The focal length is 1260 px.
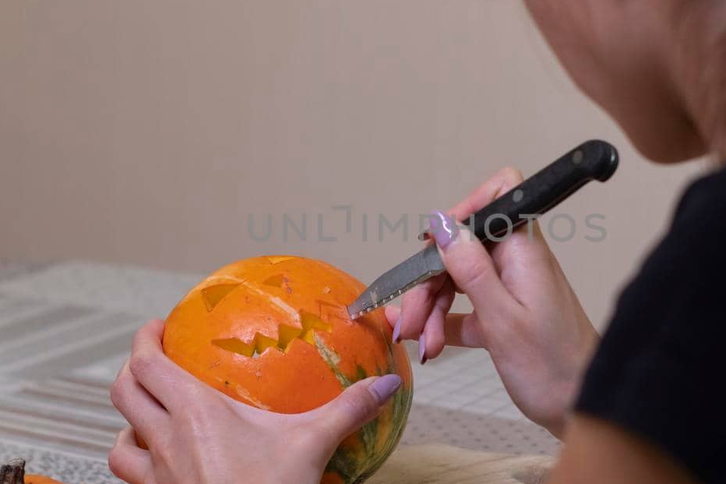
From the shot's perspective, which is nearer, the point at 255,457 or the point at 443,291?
the point at 255,457

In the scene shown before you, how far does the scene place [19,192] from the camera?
3110mm

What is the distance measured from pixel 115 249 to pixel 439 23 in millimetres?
1009

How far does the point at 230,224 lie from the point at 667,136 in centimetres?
210

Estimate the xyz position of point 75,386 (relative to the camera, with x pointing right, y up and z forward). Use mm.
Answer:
(-310, -157, 1379)

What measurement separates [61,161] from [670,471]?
2676 mm

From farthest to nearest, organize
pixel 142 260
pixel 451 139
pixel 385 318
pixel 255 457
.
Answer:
pixel 142 260
pixel 451 139
pixel 385 318
pixel 255 457

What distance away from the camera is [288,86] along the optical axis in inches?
104

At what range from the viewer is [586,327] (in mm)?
1028

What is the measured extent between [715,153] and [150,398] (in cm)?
46

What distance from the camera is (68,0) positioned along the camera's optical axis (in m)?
2.93

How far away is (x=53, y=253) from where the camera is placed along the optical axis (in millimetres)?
3084

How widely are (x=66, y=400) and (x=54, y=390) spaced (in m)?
0.04

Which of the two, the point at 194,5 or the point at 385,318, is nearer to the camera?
the point at 385,318

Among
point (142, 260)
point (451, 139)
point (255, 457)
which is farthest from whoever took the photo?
point (142, 260)

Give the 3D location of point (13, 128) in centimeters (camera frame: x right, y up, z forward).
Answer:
(-85, 27, 309)

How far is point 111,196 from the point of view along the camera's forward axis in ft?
9.67

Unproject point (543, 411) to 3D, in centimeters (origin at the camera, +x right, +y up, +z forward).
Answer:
(15, -14, 101)

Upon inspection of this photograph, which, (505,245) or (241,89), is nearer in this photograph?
(505,245)

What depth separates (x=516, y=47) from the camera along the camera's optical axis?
2343 mm

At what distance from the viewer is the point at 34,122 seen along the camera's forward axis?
9.97ft

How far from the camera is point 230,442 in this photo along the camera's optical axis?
0.88 metres

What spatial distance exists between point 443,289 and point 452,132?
4.68 feet
